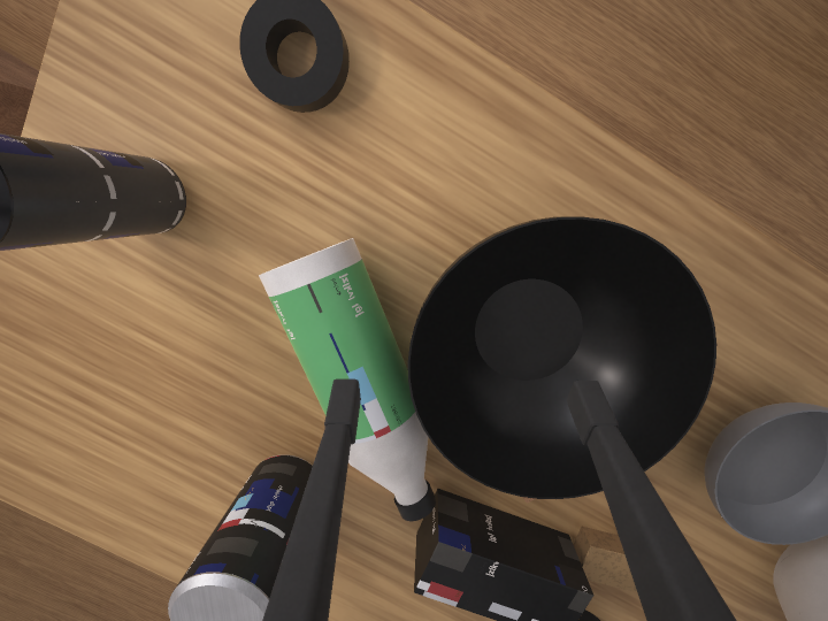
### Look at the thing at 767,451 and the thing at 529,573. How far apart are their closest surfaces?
11.1cm

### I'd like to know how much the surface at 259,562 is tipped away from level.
90°

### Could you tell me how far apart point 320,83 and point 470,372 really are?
22.2cm

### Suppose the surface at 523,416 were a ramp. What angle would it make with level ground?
43°

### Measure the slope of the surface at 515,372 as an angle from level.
0°

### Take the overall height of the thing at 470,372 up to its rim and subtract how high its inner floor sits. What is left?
7.6cm

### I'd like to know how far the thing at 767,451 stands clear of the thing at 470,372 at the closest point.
7.8cm

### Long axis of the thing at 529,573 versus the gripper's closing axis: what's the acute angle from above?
20°

